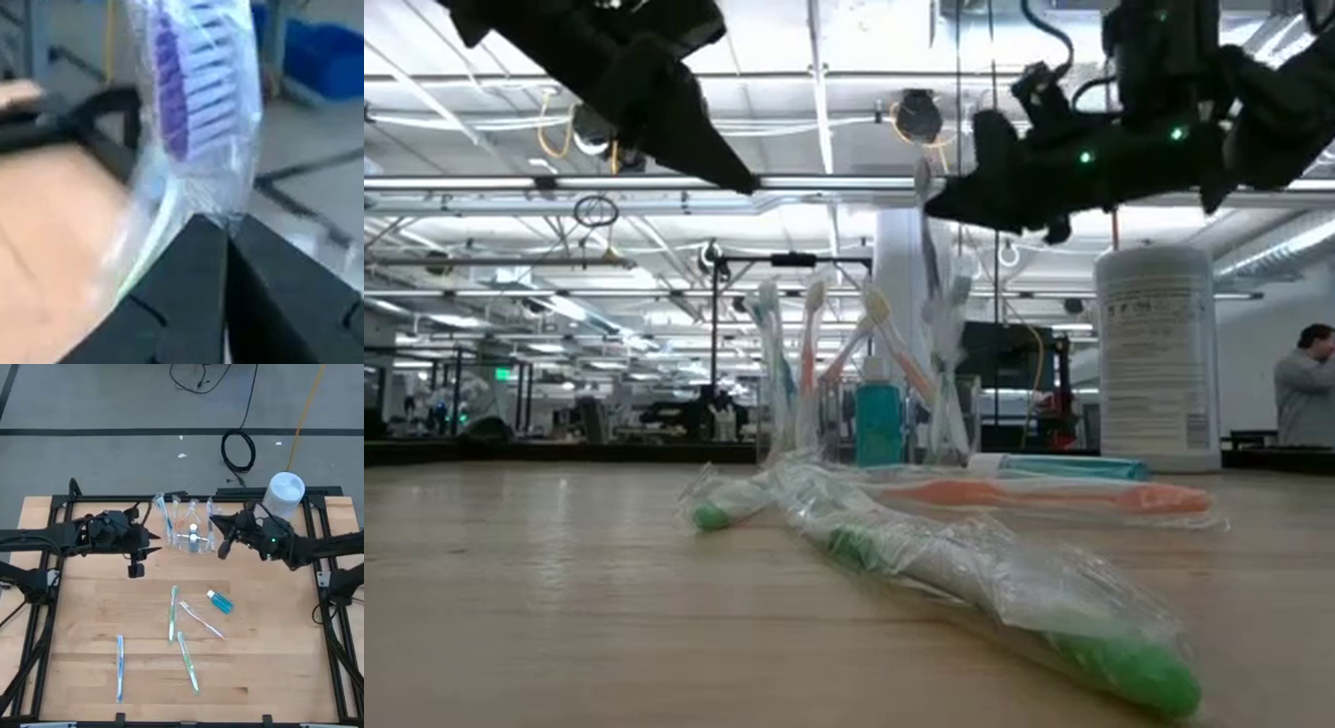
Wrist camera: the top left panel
| greater camera distance (the wrapped toothbrush seen at (188,59), the surface at (88,208)) | surface at (88,208) |
| nearer item, the surface at (267,23) vs the surface at (94,136) | surface at (94,136) |
| distance camera to the surface at (13,7) (meters) | 3.37 |
